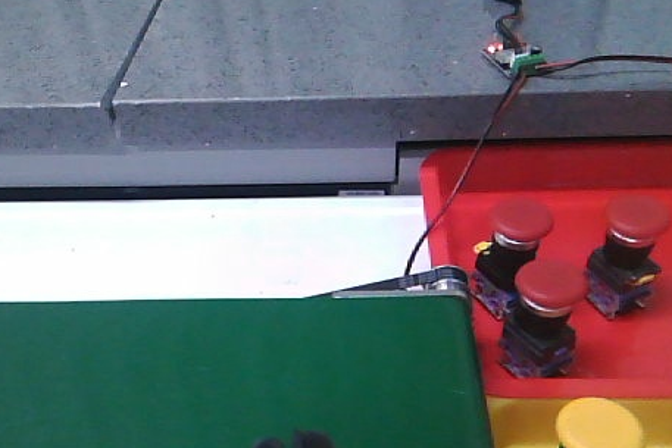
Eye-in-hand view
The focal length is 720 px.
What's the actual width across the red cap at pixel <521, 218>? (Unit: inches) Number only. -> 1.4
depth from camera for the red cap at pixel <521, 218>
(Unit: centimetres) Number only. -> 44.0
